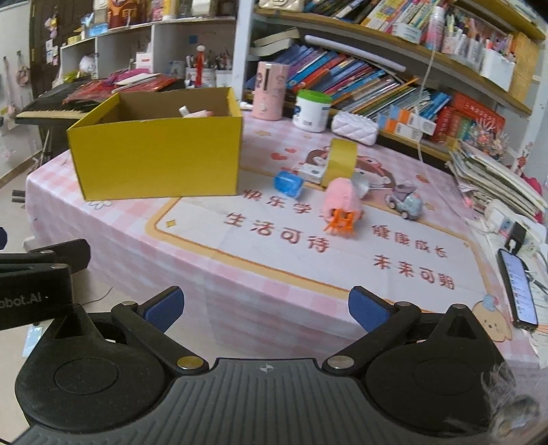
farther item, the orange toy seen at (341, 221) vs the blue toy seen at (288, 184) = the blue toy
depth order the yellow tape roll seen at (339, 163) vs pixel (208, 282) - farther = the yellow tape roll seen at (339, 163)
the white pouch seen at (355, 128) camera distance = 60.5 centimeters
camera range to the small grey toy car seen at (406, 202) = 37.9 centimeters
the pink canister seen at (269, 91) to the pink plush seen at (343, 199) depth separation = 30.1 centimeters
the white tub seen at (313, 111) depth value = 59.6 centimeters
